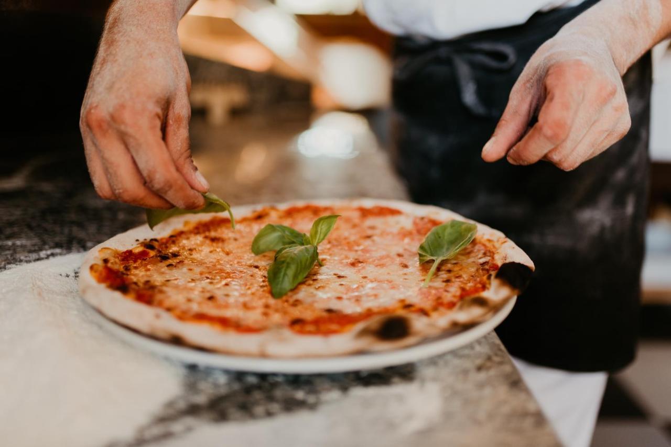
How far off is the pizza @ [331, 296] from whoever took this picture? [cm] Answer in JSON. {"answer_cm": 57.3}
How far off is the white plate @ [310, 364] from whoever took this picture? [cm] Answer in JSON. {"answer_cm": 48.2}
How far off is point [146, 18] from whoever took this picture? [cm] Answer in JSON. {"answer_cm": 63.6}
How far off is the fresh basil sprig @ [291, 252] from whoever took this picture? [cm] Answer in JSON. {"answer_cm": 57.5}
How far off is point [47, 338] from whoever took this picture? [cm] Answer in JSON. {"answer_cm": 52.7}
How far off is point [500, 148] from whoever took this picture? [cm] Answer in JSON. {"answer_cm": 62.2}
